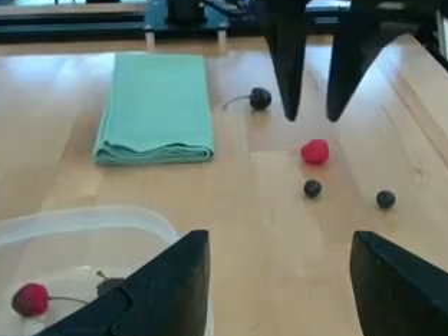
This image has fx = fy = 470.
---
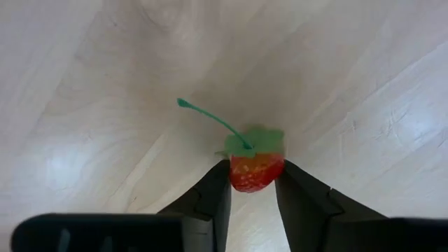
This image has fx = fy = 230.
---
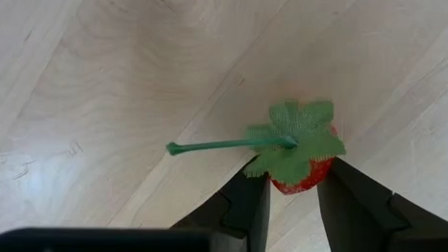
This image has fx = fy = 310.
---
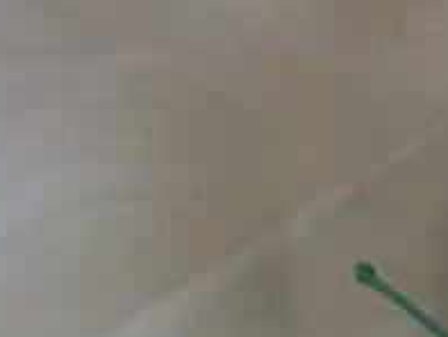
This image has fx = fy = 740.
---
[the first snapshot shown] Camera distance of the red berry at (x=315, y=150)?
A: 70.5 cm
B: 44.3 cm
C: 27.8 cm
B

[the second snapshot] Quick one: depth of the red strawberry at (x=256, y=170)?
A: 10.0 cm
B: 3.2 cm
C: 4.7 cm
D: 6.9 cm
A

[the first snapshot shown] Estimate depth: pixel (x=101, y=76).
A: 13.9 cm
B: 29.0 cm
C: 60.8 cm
C

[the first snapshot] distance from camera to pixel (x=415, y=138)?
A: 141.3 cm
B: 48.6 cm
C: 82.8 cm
B

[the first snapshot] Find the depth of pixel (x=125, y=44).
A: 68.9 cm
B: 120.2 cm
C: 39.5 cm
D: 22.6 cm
A

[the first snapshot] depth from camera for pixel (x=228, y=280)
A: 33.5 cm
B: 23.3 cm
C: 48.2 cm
A

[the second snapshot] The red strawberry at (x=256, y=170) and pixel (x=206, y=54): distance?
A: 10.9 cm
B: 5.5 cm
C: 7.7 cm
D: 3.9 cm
B

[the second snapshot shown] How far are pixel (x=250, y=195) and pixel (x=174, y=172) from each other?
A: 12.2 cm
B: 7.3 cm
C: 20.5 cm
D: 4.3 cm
D

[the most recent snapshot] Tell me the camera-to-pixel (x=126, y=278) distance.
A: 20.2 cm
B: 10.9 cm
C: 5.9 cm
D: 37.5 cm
B

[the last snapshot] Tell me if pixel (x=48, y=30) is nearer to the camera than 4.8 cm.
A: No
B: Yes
A

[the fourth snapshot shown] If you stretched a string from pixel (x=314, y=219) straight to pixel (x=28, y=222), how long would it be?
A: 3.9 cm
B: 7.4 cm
A

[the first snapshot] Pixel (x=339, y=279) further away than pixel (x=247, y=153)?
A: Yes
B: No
B

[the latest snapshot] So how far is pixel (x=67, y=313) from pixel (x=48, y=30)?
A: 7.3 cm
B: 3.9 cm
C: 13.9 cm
B

